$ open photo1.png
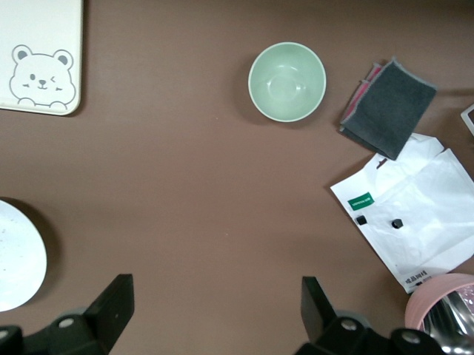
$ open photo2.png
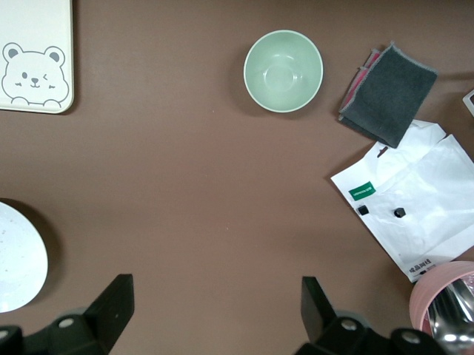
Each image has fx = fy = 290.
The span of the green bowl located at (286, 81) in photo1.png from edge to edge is 122 millimetres.
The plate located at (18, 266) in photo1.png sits 540 millimetres from the camera.
